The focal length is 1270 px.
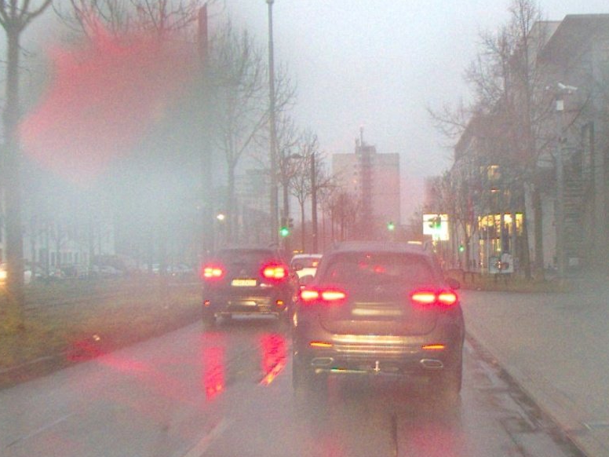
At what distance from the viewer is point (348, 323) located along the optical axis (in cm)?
1287

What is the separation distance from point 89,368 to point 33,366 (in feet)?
3.26

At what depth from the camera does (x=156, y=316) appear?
26.8m

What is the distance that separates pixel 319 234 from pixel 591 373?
4367 millimetres

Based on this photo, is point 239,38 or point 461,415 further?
point 239,38

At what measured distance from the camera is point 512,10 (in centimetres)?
5136

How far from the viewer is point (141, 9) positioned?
112 ft

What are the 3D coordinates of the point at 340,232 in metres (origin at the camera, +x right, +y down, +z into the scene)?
(0.37, 0.03, 12.92)

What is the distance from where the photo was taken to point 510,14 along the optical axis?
51.4 m

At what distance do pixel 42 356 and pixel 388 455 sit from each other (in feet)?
20.9

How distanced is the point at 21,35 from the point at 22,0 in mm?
591

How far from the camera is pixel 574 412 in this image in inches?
460

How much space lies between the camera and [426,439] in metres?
12.7

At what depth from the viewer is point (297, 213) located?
12885 millimetres

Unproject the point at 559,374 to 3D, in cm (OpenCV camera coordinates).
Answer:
(320, 174, 1567)

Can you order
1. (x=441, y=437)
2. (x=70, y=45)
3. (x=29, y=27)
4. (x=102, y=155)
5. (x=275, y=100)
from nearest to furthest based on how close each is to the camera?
(x=441, y=437)
(x=29, y=27)
(x=70, y=45)
(x=275, y=100)
(x=102, y=155)

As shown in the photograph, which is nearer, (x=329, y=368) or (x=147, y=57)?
(x=329, y=368)

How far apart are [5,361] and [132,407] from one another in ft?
12.5

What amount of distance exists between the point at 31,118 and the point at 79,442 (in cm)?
1062

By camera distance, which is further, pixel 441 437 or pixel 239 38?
pixel 239 38

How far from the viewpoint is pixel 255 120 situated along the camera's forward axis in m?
46.2

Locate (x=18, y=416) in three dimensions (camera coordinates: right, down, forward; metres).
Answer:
(-2.61, 1.64, 11.88)

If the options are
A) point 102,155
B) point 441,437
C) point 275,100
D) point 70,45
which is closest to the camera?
point 441,437
